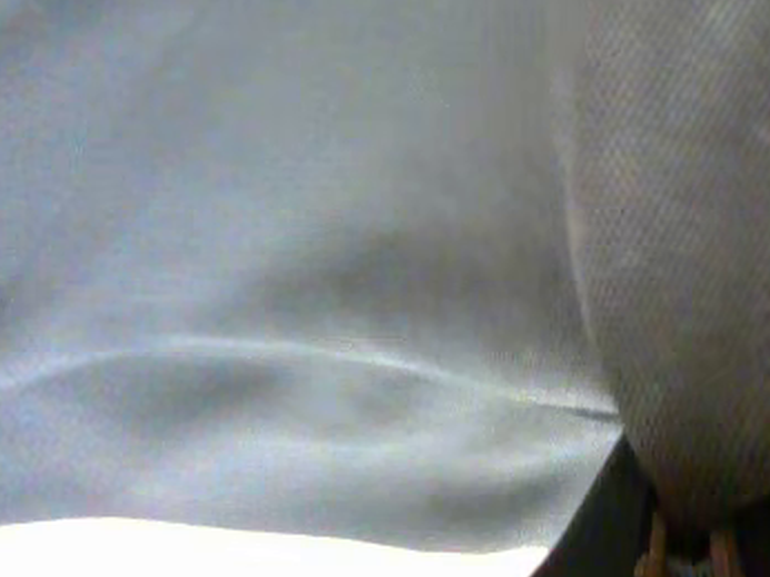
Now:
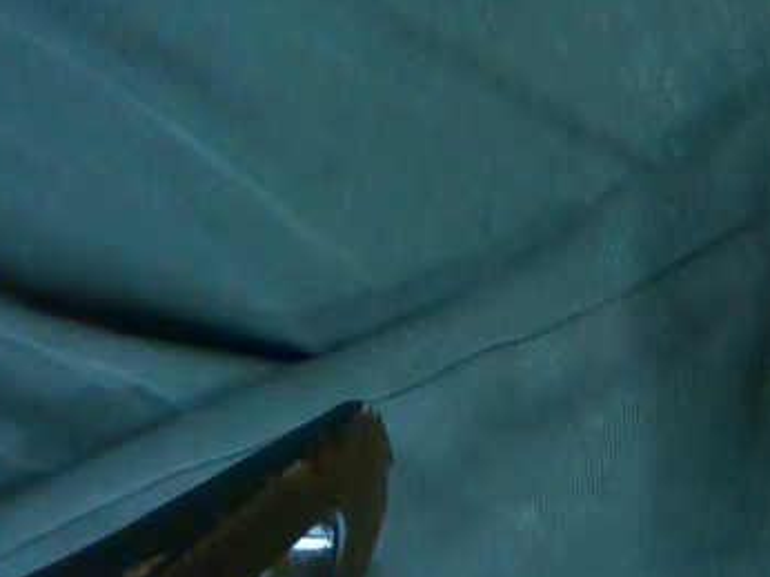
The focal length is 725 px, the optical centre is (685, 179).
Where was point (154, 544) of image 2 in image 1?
on the gripper
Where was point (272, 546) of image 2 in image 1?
on the gripper
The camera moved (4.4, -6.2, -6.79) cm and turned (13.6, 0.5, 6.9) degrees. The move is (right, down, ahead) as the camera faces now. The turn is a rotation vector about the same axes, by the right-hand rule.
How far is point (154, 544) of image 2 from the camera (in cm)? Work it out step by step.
In image 1: it moves with the camera, so can't triangulate
Depth ≈ 5.8 cm
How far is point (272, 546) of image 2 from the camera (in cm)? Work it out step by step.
In image 1: it moves with the camera, so can't triangulate
Depth ≈ 7.1 cm
